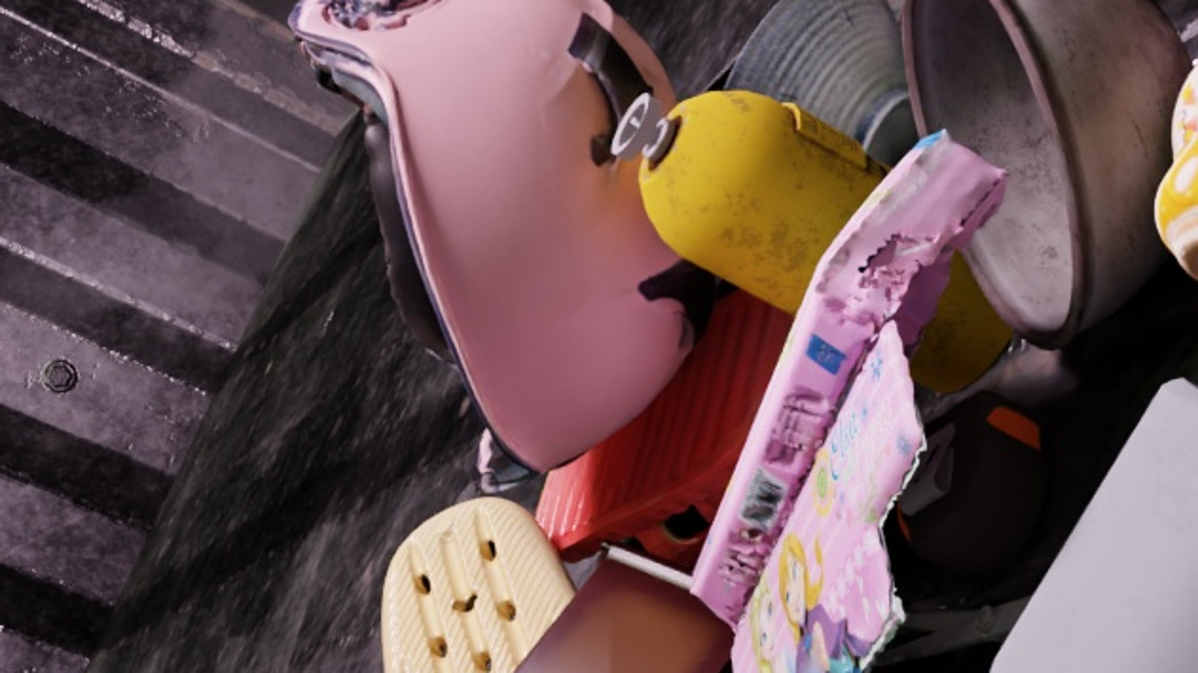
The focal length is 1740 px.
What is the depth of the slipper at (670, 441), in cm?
80.7
